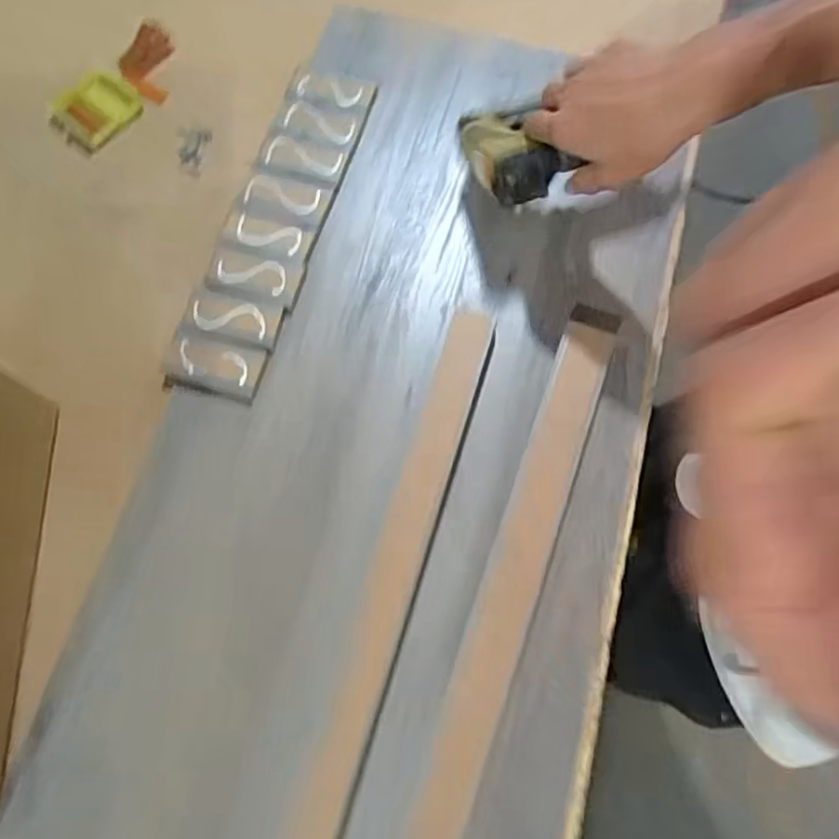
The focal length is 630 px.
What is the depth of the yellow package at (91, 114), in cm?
60.3
